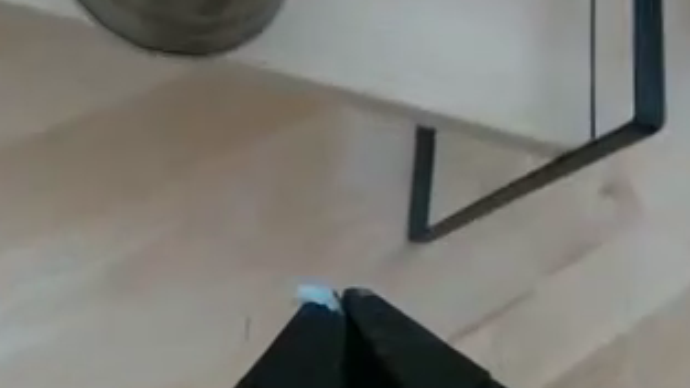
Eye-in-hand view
Q: Guess how far the spot at pixel <256, 164> is from the lens. I need it in inches. Roughly is fine. Leave out the unit.
A: 15
Q: What's the distance from my viewpoint to the spot at pixel <402, 40>? I need it in inches. Roughly is fine. Leave out the unit.
A: 10
Q: How far does the spot at pixel <256, 164> sit from the spot at pixel <596, 49>? I need it in inches. Roughly is fine. Leave out the unit.
A: 7
Q: Is it the spot at pixel <320, 62> or the spot at pixel <602, 62> that's farther from the camera?
A: spot at pixel <602, 62>
Q: How much distance separates the camera from the spot at pixel <596, 49>? I need it in inches. Roughly is fine. Leave out the unit.
A: 11
Q: What is the distance between the camera and the spot at pixel <486, 380>? I need it in inches. Roughly is fine. Leave out the unit.
A: 3
Q: camera to the spot at pixel <360, 371> distance pls
I need it in inches. Roughly is fine. Leave out the unit.
A: 3
